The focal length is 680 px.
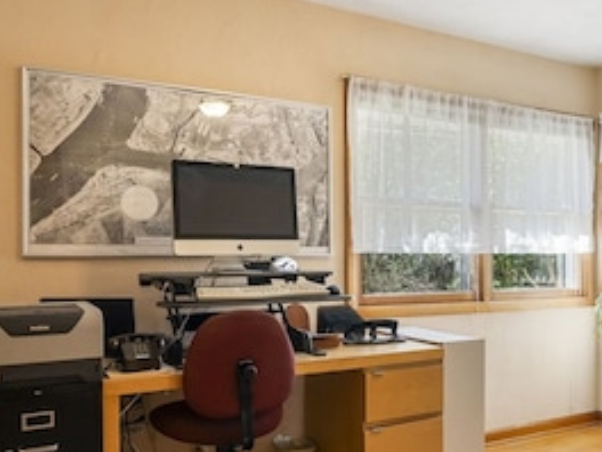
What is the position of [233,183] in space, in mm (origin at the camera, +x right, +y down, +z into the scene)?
(-259, -173, 3023)

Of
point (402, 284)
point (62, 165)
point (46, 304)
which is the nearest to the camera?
point (46, 304)

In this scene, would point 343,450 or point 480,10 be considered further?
point 480,10

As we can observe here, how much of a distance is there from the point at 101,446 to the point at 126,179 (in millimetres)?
1224

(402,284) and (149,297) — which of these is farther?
(402,284)

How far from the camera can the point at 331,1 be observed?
362 centimetres

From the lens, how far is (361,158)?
3.71m

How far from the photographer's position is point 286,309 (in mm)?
3142

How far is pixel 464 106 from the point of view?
398 cm

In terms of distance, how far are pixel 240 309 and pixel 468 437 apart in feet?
4.01

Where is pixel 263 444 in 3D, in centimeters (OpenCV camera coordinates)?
(-16, 107, 337)

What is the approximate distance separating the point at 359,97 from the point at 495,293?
1477 millimetres

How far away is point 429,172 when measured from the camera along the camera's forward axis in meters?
3.87

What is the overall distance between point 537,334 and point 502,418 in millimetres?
586

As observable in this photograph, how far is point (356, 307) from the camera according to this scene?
370 cm

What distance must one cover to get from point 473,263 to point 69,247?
7.28ft

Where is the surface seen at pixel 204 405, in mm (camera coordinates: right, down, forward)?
(-323, 637, 2495)

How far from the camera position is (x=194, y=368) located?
2509 mm

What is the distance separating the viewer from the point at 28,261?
3.08m

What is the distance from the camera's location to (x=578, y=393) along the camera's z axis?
14.0ft

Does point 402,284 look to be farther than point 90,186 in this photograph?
Yes

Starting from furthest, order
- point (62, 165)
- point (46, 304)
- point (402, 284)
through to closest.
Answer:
point (402, 284) > point (62, 165) > point (46, 304)

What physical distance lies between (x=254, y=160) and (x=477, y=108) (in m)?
1.45
